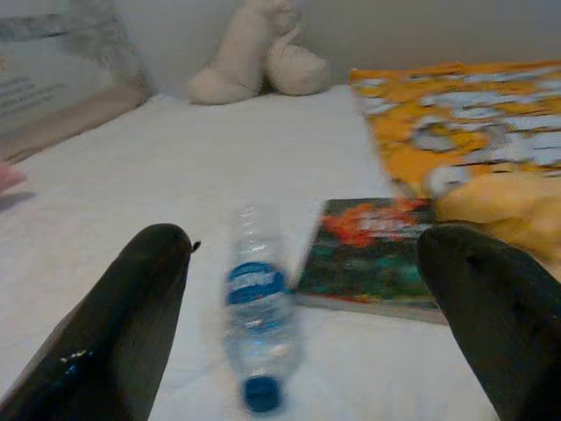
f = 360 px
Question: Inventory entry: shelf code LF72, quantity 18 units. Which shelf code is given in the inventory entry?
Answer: LF72

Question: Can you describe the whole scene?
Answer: Two dark gripper fingers reach in from the lower corners over a white surface, where a clear plastic bottle lies beside a flat, dark green and red book-like object. An orange and white patterned cloth and a yellowish item are on the right. A beige stuffed object sits at the back, and a pale printed item is at the upper left.

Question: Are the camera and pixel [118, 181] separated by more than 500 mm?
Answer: Yep.

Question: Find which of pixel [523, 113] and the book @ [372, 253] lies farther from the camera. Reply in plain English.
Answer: Pixel [523, 113] is more distant.

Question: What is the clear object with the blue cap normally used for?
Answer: It is normally used for holding water or another drink.

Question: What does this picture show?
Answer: A plastic bottle and a dark book-like item lie on a white surface between two dark gripper fingers, with some soft items around them.

